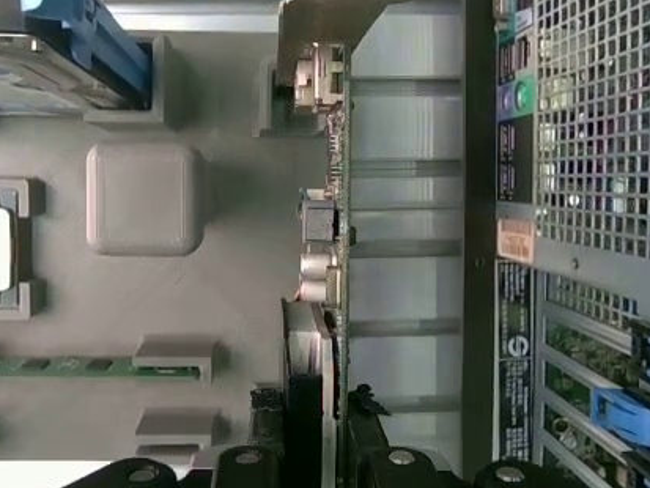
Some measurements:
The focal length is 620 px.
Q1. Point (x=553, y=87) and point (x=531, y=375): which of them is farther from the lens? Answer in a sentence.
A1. Point (x=531, y=375), it's more distant.

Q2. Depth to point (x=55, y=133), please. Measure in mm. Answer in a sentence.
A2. It's about 282 mm away.

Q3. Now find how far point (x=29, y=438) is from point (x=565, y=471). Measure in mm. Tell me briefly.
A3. 248 mm

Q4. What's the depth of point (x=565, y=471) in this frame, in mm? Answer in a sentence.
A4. I'd estimate 277 mm.

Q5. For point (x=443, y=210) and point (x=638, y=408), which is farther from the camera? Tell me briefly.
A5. Probably point (x=443, y=210).

